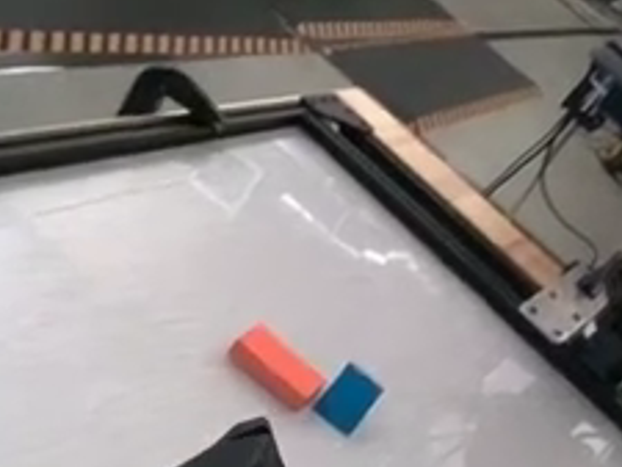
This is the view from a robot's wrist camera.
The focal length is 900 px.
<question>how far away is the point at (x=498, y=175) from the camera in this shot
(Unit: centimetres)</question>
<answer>320.8 centimetres</answer>
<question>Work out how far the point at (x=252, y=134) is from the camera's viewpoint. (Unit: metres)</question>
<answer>0.818 metres</answer>
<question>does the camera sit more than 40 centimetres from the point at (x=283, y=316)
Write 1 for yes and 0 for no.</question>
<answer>1</answer>
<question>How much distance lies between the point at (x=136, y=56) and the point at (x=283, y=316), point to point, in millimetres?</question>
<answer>2107 millimetres</answer>
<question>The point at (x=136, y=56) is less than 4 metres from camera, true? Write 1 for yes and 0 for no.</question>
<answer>1</answer>
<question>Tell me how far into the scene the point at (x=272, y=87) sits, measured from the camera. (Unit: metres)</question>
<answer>2.876 metres</answer>
